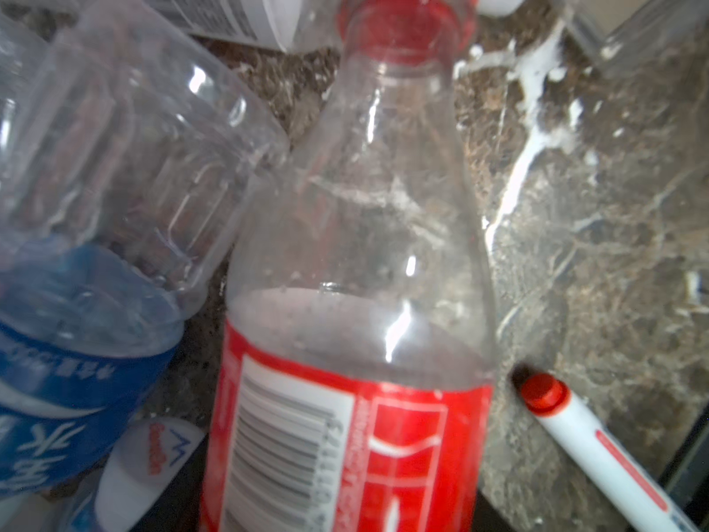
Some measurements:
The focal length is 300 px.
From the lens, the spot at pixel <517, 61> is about 12.0 cm away.
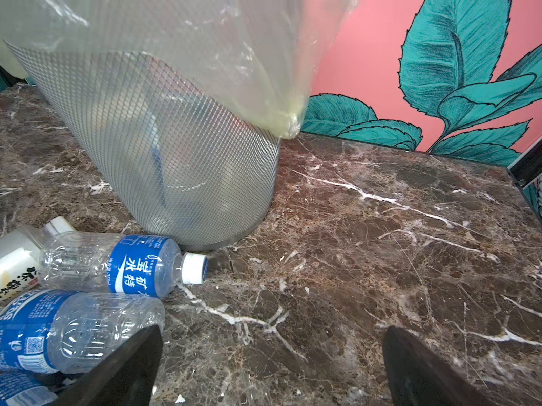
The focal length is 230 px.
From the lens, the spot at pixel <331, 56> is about 43.2 cm away.
